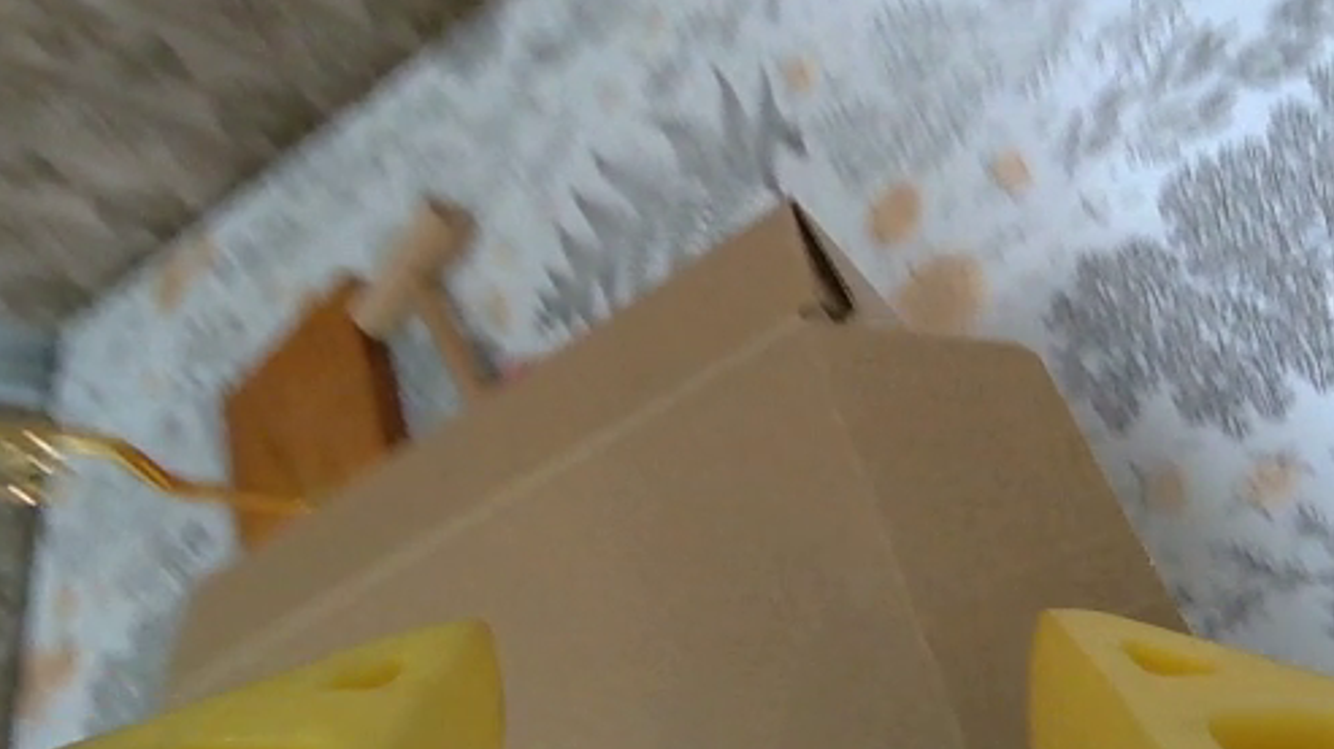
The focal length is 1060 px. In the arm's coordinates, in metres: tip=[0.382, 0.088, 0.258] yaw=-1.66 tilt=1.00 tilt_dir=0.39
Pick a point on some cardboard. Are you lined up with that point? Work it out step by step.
Cardboard: pixel (759, 534)
Going straight down, the gripper lands at: (1305, 684)
Gap right in the image ≈ -0.054 m
Gap up in the image ≈ 0.025 m
Image right, in the arm's axes = (cos(yaw), sin(yaw)) = (cos(-1.66), sin(-1.66)) = (-0.089, -0.996)
Image up, in the arm's axes = (-sin(yaw), cos(yaw)) = (0.996, -0.089)
Move = gap right * image right + gap up * image up = -0.054 * (-0.089, -0.996) + 0.025 * (0.996, -0.089) = (0.030, 0.052) m
Goal = tip + move = (0.382, 0.088) + (0.030, 0.052) = (0.412, 0.140) m
Length of the move = sqrt(0.030^2 + 0.052^2) = 0.060 m
Lined up (within 0.02 m)? 0.060 >= 0.02, so no
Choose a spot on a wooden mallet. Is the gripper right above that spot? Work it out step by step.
Wooden mallet: pixel (434, 239)
Going straight down, the gripper lands at: (1305, 684)
Gap right in the image ≈ -0.337 m
Gap up in the image ≈ 0.210 m
Image right, in the arm's axes = (cos(yaw), sin(yaw)) = (cos(-1.66), sin(-1.66)) = (-0.089, -0.996)
Image up, in the arm's axes = (-sin(yaw), cos(yaw)) = (0.996, -0.089)
Move = gap right * image right + gap up * image up = -0.337 * (-0.089, -0.996) + 0.210 * (0.996, -0.089) = (0.239, 0.317) m
Goal = tip + move = (0.382, 0.088) + (0.239, 0.317) = (0.621, 0.405) m
Length of the move = sqrt(0.239^2 + 0.317^2) = 0.397 m
Lined up (within 0.02 m)? 0.397 >= 0.02, so no
